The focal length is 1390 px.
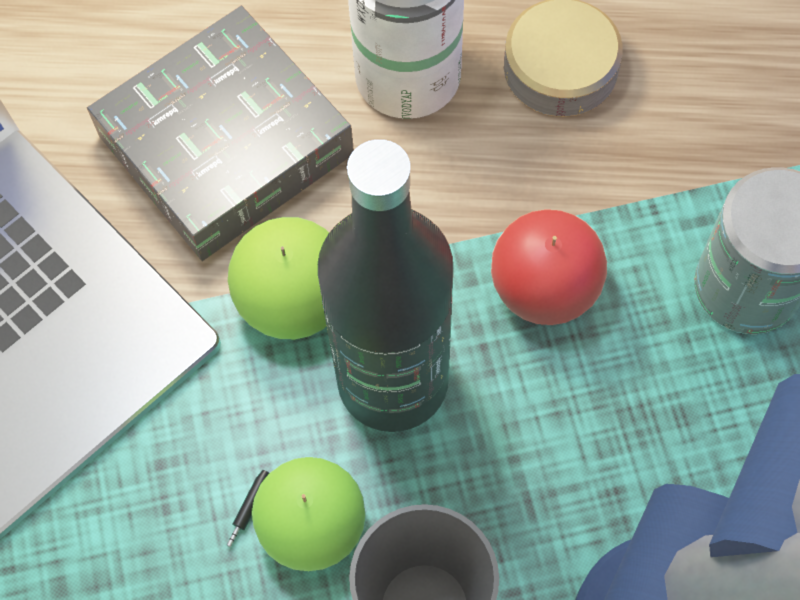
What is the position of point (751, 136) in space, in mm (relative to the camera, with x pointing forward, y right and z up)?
(1011, 256, 119)

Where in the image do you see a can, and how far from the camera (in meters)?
(754,254), 0.853 meters

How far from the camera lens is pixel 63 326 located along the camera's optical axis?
0.948 metres

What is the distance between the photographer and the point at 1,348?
942mm

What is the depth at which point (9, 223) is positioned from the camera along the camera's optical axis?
980mm

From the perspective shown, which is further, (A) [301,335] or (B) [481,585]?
(A) [301,335]

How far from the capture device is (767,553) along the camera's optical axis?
0.646 m

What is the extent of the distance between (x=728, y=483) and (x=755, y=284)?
13.5 cm

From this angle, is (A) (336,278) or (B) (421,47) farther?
(B) (421,47)

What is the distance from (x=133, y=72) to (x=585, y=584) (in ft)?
1.654

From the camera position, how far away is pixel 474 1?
106.0 centimetres

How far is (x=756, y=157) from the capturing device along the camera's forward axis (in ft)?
3.293

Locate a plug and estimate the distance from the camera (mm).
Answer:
[247,507], 900 mm

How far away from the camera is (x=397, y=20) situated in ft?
2.953

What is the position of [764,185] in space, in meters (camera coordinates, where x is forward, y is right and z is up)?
(0.871, 0.229, 0.072)

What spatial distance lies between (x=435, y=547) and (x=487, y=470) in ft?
0.260

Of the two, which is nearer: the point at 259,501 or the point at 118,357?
the point at 259,501

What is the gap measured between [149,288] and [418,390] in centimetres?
21.8

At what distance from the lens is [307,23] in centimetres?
105.5
